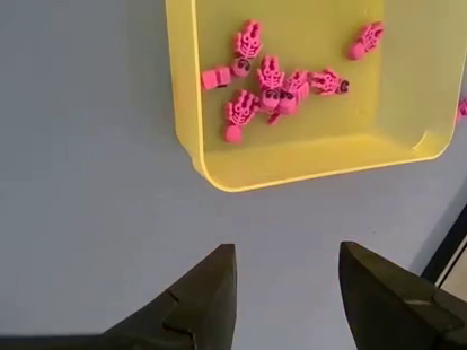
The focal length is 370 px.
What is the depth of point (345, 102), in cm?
28.2
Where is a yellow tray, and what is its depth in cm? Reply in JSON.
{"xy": [381, 125], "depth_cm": 29.6}
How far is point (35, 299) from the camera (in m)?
0.22
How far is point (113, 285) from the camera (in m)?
0.24
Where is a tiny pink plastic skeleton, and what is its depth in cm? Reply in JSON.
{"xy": [241, 108], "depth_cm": 23.7}
